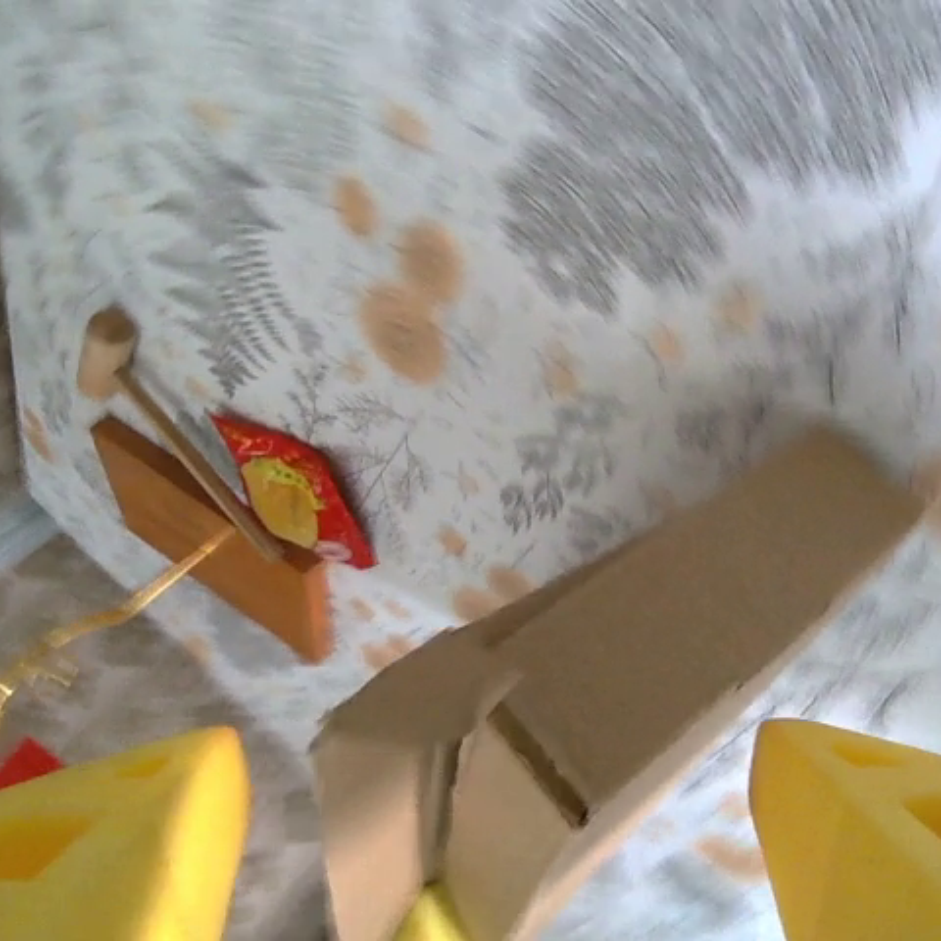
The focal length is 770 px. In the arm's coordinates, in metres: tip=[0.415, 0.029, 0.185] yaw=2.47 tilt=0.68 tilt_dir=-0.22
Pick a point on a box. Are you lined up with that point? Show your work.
Box: at (702, 589)
Where the gripper would land if lowered vertically: (877, 247)
Offset right in the picture ≈ -0.002 m
Offset up in the picture ≈ -0.058 m
Picture right, in the arm's axes = (cos(yaw), sin(yaw)) = (cos(2.47), sin(2.47)) = (-0.783, 0.622)
Picture up, in the arm's axes = (-sin(yaw), cos(yaw)) = (-0.622, -0.783)
Move = offset right × picture right + offset up × picture up = -0.002 × (-0.783, 0.622) + (-0.058) × (-0.622, -0.783) = (0.038, 0.044) m
New position = tip + move = (0.415, 0.029) + (0.038, 0.044) = (0.453, 0.073) m
Length of the move = √(0.038² + 0.044²) = 0.058 m
Lined up (within 0.02 m)? 0.058 ≥ 0.02, so no
